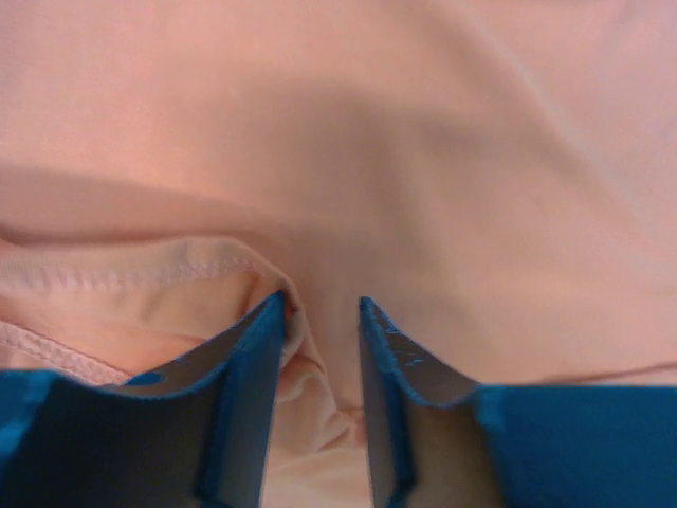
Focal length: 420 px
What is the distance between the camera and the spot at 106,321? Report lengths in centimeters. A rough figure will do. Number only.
15
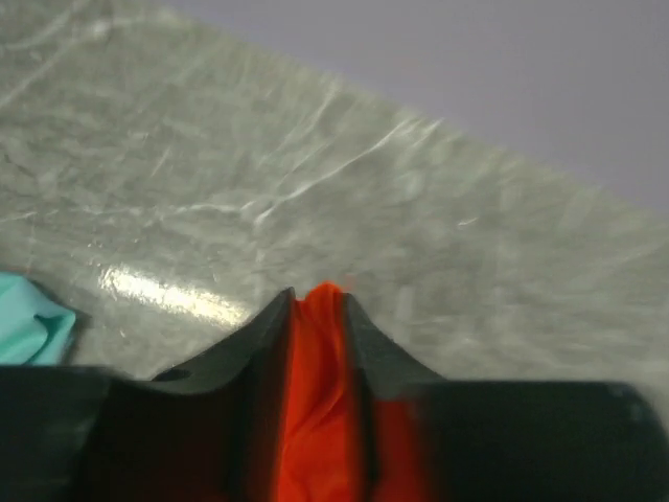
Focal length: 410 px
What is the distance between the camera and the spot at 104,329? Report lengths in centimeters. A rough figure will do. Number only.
31
